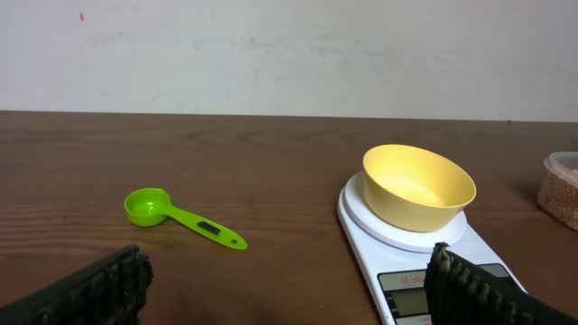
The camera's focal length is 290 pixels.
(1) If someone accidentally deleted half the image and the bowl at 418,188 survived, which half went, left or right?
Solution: left
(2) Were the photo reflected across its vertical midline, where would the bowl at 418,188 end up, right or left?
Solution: left
